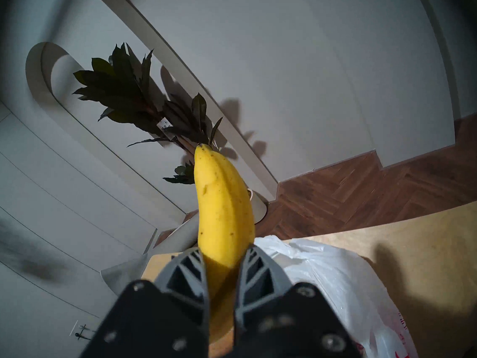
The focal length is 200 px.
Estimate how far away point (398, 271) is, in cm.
25.4
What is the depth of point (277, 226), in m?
1.481
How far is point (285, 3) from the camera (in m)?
0.877
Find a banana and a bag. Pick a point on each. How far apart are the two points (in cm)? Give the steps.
Banana: at (226, 235), depth: about 10.9 cm
Bag: at (358, 299), depth: about 20.0 cm
Offset across the image: about 17.5 cm
Depth offset = 20.0 - 10.9 = 9.1 cm
Straight-line distance = sqrt(offset across the image^2 + depth offset^2) = sqrt(17.5^2 + 9.1^2) = 19.7 cm
